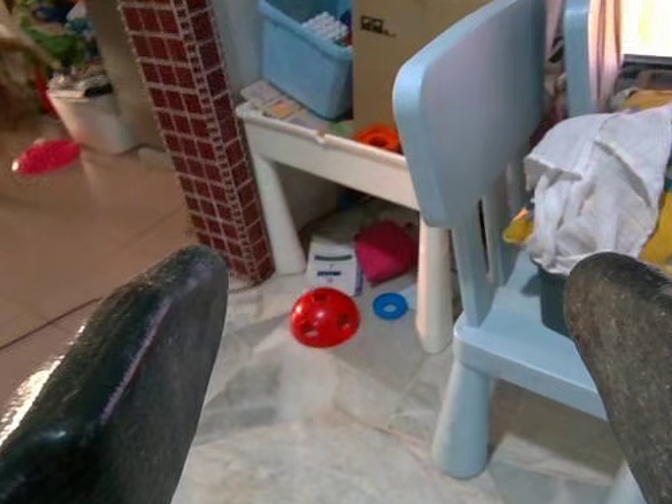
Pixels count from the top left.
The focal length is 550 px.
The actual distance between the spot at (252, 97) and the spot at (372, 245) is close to 16.6 inches.
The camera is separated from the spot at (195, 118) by 42.7 inches.
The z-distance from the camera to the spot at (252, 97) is 44.3 inches.
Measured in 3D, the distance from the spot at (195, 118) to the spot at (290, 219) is 12.0 inches.
